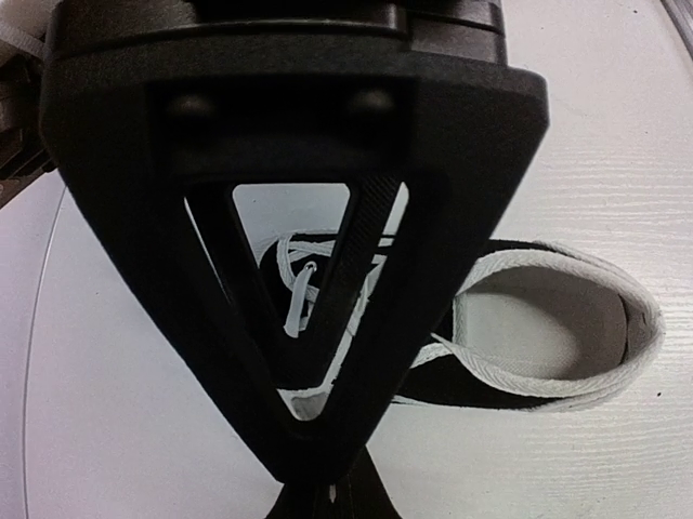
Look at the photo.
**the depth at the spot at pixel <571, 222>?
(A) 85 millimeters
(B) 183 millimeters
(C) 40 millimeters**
B

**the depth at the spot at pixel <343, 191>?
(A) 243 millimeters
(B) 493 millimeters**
A

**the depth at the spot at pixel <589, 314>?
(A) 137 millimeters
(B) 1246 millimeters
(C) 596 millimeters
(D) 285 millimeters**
A

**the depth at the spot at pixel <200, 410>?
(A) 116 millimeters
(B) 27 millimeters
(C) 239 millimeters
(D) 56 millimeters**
C

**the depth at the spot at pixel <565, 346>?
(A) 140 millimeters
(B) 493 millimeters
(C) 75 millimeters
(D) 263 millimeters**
A

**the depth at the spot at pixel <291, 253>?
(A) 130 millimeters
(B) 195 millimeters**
B

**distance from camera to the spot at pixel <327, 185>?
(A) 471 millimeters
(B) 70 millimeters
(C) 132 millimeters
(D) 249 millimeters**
D

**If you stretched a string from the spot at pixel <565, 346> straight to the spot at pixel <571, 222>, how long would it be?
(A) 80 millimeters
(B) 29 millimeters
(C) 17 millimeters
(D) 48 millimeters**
A

